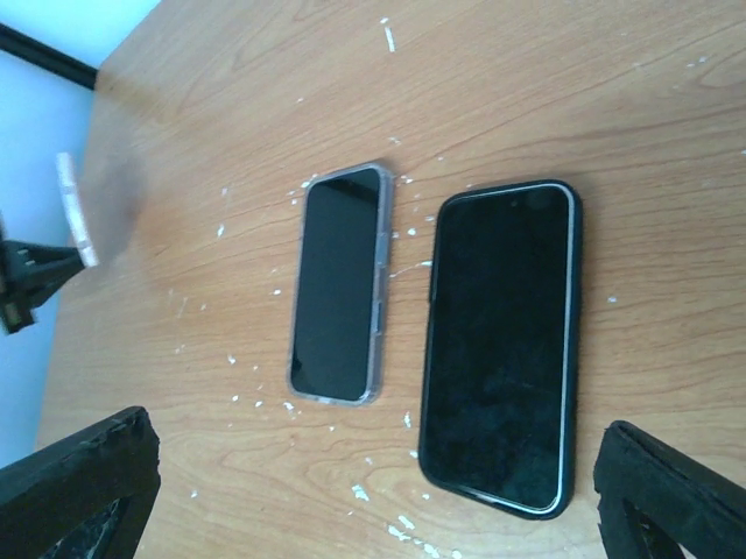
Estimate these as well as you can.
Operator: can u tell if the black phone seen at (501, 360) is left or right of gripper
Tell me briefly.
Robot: The answer is right.
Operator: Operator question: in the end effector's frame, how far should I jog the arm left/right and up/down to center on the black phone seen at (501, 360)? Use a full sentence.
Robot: It's 5.7 cm right and 6.0 cm down in the gripper's frame.
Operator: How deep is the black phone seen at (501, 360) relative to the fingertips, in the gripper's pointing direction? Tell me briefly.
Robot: Close to 10.1 cm.
